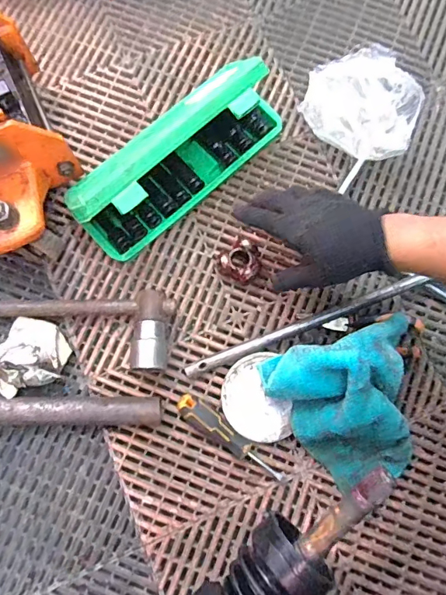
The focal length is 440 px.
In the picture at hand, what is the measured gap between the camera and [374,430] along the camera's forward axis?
0.475m

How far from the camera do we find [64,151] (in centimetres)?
52.9

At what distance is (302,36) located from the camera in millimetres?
643

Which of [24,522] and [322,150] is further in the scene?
[322,150]

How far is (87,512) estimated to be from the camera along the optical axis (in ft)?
1.685

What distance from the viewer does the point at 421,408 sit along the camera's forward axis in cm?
53.6

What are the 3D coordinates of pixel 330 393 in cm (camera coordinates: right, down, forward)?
(11.4, 10.1, 46.1)

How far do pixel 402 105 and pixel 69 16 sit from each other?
0.492 m

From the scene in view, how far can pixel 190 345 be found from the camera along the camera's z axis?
55.7 centimetres

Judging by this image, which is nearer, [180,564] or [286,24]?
[180,564]

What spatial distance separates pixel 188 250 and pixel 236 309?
0.101 meters

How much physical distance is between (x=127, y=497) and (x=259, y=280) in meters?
0.305

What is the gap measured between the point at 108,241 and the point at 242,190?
0.190 m

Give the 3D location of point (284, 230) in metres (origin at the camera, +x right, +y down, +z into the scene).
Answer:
(0.063, -0.069, 0.449)

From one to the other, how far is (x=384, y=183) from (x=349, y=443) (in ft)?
1.140

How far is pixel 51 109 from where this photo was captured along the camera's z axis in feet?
2.043

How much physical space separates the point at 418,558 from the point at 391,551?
0.104 ft

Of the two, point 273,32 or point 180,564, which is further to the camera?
point 273,32

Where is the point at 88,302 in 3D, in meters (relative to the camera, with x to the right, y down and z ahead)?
(-0.165, 0.006, 0.552)

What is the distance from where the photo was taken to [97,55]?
0.637m

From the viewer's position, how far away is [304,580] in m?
0.333
